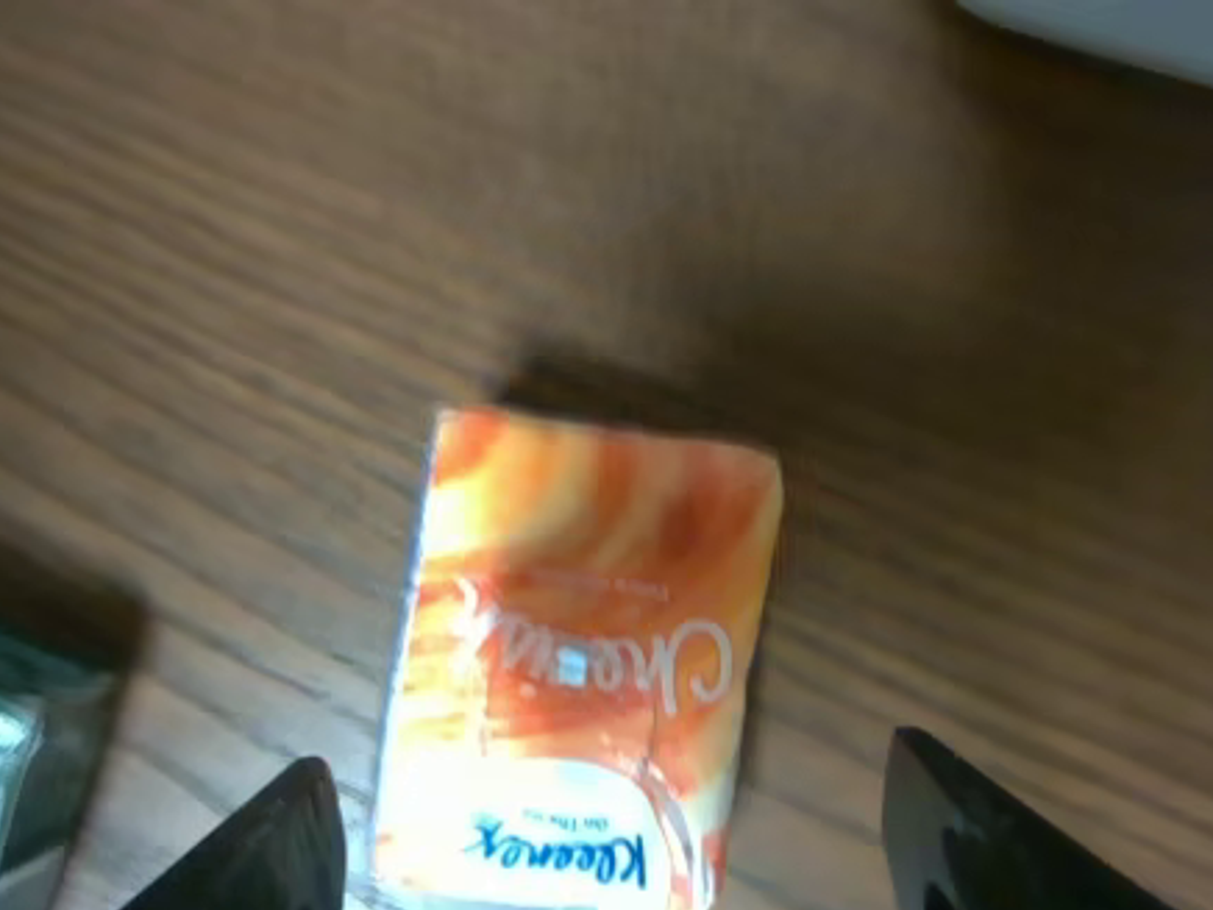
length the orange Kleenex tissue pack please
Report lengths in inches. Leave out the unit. 2.8
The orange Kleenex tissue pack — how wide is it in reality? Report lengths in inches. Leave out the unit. 2.0
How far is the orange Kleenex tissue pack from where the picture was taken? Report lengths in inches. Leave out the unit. 5.1
